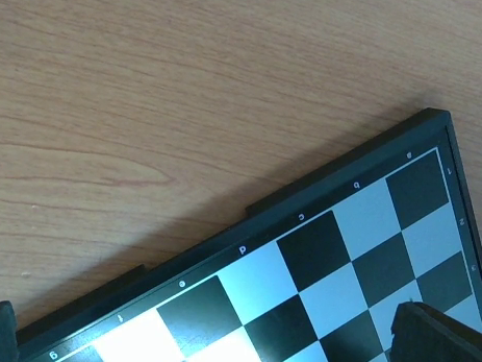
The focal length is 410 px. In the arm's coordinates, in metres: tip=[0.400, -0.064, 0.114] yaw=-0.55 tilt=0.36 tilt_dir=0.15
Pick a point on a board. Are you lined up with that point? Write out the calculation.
Board: at (269, 335)
Spot straight below the gripper: (145, 212)
Gap right in the image ≈ 0.056 m
Gap up in the image ≈ -0.063 m
Image right, in the arm's axes = (cos(yaw), sin(yaw)) = (cos(-0.55), sin(-0.55)) = (0.853, -0.523)
Image up, in the arm's axes = (-sin(yaw), cos(yaw)) = (0.523, 0.853)
Move = gap right × image right + gap up × image up = 0.056 × (0.853, -0.523) + (-0.063) × (0.523, 0.853) = (0.015, -0.083) m
Target = tip + move = (0.400, -0.064) + (0.015, -0.083) = (0.415, -0.147) m
Length of the move = √(0.015² + (-0.083)²) = 0.084 m
Lined up (within 0.02 m)? 0.084 ≥ 0.02, so no
